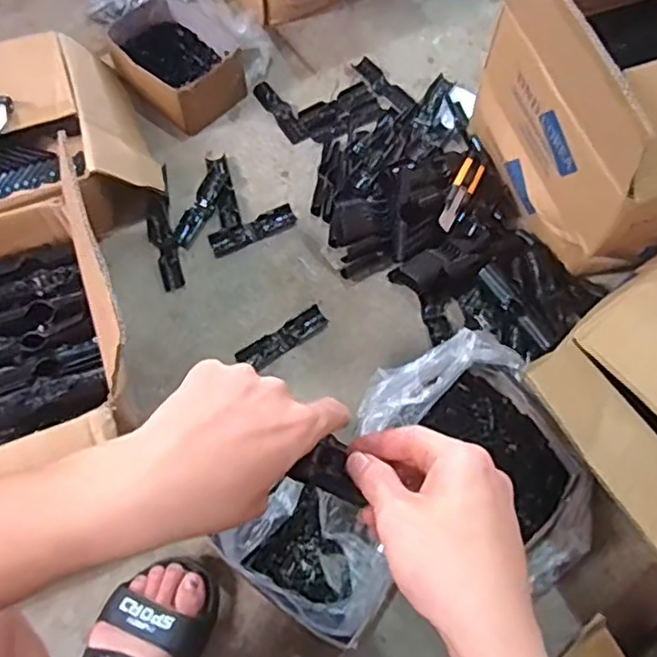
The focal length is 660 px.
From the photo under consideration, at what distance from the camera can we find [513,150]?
0.873m

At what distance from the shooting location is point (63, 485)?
0.331 m

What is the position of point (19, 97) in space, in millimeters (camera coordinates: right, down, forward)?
(-437, -326, 892)

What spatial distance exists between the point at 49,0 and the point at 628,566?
127.6cm

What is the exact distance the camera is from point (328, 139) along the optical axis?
99.6 centimetres

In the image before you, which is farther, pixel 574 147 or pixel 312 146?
pixel 312 146

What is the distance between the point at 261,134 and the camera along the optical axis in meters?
1.020

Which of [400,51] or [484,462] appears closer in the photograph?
[484,462]

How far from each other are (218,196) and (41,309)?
297mm

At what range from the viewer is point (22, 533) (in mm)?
316

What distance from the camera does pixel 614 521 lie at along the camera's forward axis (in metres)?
0.801

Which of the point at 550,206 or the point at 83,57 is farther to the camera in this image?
the point at 83,57

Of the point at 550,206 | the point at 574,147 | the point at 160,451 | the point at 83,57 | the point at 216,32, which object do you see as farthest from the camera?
the point at 216,32

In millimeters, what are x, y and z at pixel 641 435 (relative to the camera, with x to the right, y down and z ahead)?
(311, 103, 685)

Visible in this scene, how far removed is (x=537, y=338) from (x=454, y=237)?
0.167 metres

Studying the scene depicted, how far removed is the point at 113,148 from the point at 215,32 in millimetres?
333

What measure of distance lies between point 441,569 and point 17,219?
706mm

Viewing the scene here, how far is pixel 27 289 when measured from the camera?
0.805 metres

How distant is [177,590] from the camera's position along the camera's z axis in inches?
28.99

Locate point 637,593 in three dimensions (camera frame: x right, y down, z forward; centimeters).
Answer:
(33.4, 28.3, 76.5)

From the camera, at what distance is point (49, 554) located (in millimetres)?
315

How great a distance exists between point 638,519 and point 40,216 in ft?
2.445

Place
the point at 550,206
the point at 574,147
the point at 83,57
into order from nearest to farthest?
1. the point at 574,147
2. the point at 550,206
3. the point at 83,57
